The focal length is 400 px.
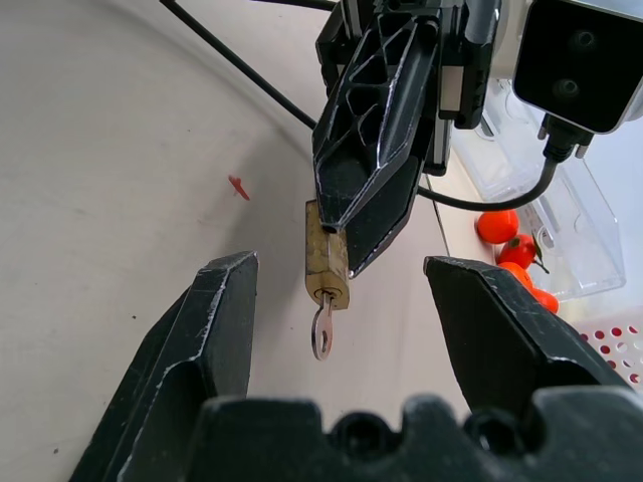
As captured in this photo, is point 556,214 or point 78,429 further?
point 556,214

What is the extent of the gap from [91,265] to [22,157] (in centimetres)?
4.5

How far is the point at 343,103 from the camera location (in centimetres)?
10.6

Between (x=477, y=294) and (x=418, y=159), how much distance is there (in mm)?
87

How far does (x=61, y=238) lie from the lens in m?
0.137

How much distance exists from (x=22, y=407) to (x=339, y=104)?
0.124 metres

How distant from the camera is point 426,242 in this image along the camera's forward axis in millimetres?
328

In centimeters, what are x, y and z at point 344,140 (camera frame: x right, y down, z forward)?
(0.7, -2.5, 10.2)

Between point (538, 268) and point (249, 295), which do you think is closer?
point (249, 295)

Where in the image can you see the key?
(322, 331)

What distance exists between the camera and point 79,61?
6.69 inches

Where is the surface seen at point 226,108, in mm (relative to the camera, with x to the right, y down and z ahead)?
(-51, -73, 222)

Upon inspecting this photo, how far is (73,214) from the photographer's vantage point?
14.3cm

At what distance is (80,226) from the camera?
5.63 inches

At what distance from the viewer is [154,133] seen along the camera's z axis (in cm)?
18.2

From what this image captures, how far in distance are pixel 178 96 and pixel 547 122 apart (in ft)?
0.563

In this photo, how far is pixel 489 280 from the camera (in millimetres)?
77

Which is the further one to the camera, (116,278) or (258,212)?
(258,212)
